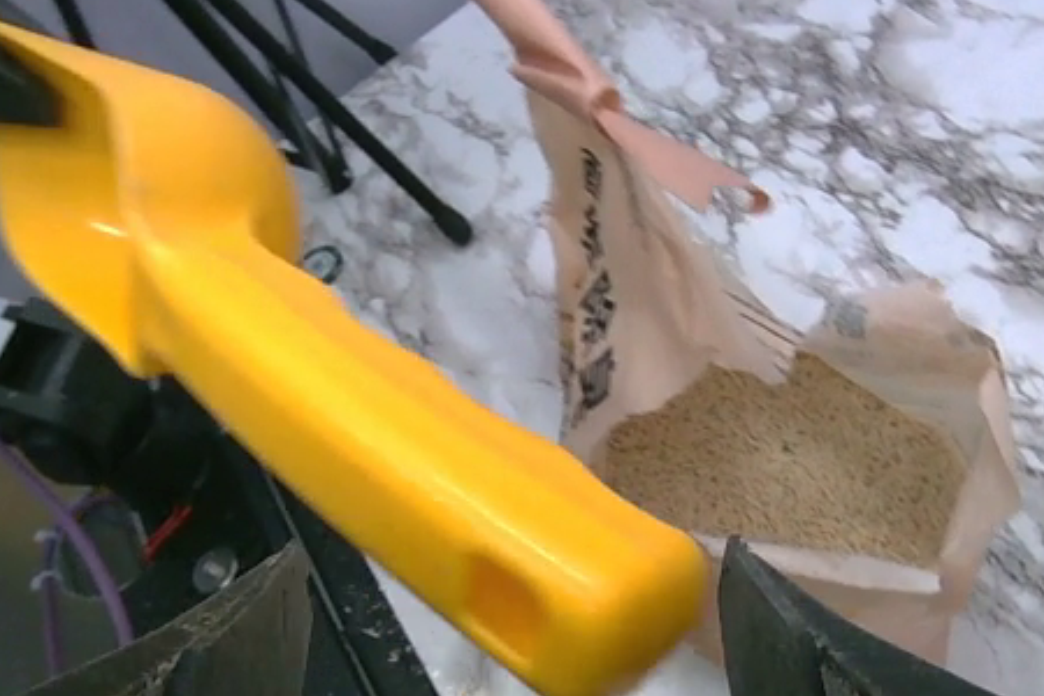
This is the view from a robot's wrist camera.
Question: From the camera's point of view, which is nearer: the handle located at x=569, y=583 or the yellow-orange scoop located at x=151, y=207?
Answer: handle

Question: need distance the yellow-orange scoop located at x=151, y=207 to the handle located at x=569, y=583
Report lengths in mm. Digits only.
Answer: 105

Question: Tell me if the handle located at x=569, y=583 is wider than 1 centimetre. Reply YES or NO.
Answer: YES

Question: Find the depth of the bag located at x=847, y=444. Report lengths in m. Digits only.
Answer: 0.354

